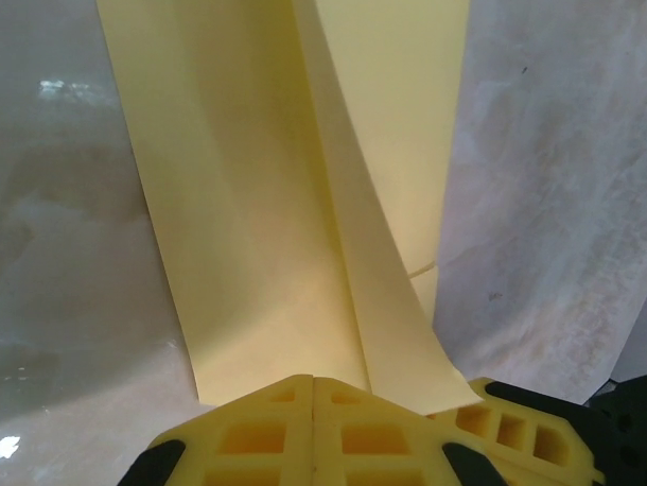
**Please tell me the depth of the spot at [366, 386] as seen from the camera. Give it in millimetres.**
154

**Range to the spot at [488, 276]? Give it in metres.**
0.195

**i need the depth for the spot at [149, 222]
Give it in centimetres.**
8.1

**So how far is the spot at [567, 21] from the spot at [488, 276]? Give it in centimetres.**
10.6

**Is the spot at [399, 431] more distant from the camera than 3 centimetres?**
Yes.

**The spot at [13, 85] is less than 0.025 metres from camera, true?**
No.

